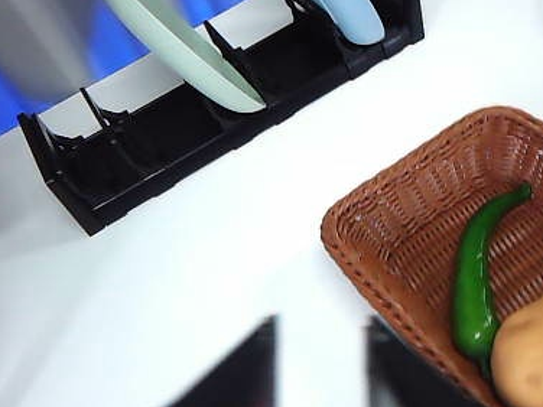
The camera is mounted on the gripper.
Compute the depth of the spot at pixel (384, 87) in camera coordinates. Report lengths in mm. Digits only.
660
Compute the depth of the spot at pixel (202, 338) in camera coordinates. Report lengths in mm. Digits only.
538
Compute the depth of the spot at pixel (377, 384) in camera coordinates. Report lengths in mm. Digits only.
110
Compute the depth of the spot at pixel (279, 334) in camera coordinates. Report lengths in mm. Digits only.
520
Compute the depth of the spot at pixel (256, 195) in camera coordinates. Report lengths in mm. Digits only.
618
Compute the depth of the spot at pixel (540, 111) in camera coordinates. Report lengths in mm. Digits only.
581
